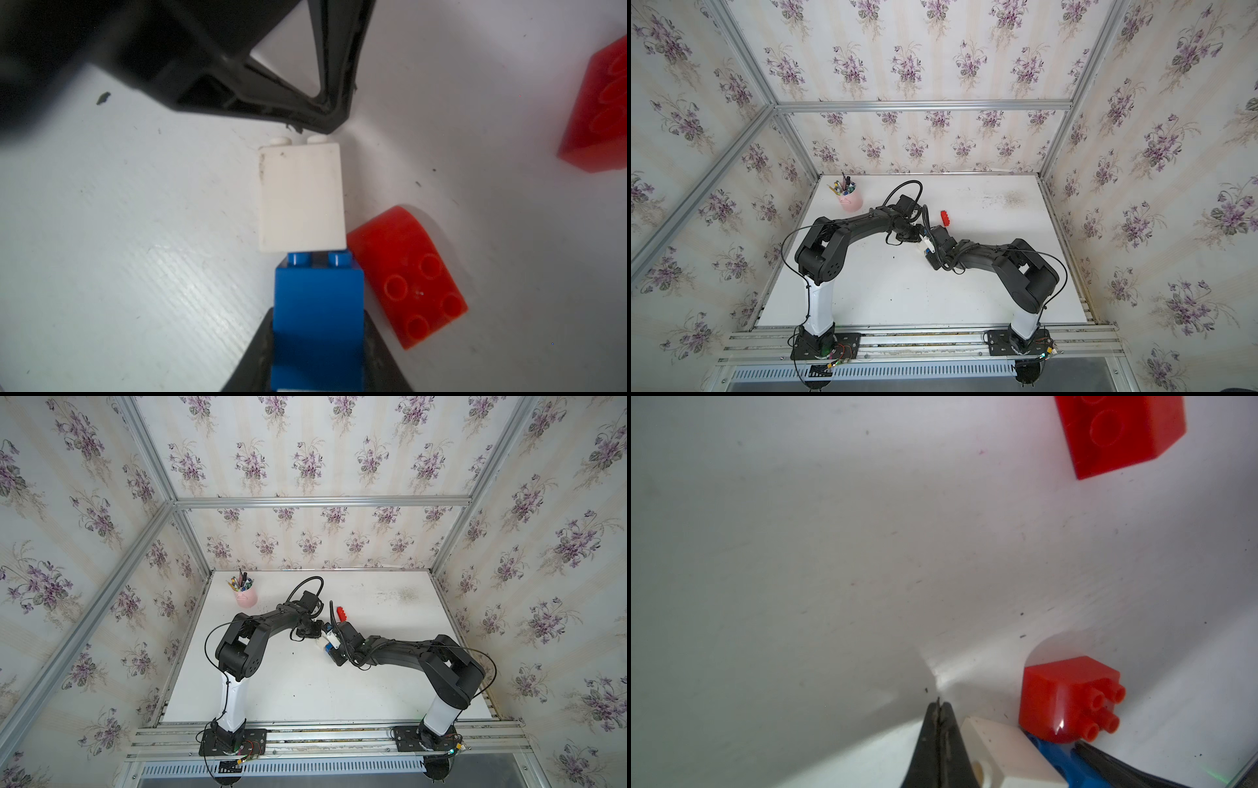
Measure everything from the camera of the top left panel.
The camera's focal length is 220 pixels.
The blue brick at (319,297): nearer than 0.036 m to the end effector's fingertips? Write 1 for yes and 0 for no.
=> 1
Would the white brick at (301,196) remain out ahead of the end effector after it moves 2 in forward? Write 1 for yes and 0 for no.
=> 0
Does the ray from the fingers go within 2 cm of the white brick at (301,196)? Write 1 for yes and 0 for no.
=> 0
